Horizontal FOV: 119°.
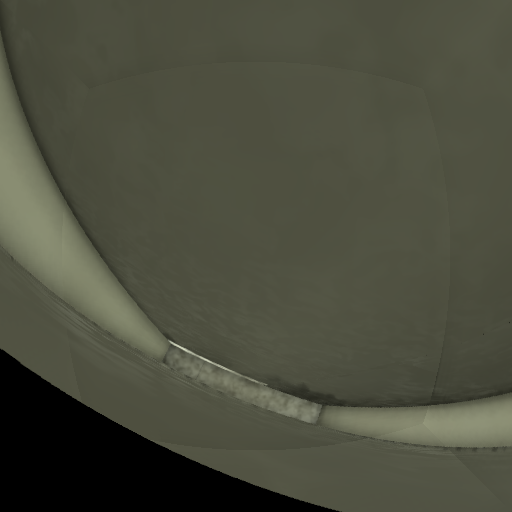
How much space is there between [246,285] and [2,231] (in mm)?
273

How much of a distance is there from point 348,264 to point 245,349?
374mm

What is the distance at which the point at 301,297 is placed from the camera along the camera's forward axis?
20.4cm

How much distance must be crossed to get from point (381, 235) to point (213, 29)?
0.403 feet

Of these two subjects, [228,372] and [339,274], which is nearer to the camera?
[339,274]

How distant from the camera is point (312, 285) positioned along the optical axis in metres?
0.182

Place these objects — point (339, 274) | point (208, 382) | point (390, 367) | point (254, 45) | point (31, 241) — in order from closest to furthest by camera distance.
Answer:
point (254, 45) → point (339, 274) → point (31, 241) → point (390, 367) → point (208, 382)

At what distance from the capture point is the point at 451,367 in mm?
212

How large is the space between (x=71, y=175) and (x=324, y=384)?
23.60 inches

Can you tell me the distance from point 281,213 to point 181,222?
0.085 meters

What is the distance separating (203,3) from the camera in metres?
0.056

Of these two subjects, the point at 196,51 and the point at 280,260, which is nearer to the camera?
the point at 196,51

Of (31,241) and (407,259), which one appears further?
(31,241)

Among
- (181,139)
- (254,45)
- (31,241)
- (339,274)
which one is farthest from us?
(31,241)

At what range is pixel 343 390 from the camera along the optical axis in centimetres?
50.3

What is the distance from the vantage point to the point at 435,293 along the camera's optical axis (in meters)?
0.133

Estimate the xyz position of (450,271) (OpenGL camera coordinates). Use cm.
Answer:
(11.4, -0.9, -11.3)

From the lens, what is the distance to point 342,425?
73.5 cm

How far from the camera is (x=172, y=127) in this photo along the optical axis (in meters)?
0.112

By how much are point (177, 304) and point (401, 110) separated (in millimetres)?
389

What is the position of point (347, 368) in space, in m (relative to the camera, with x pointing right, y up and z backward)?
(0.140, -0.172, -0.334)

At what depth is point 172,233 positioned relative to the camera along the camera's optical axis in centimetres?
20.1

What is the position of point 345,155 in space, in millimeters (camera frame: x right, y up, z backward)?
(37, 42, -92)
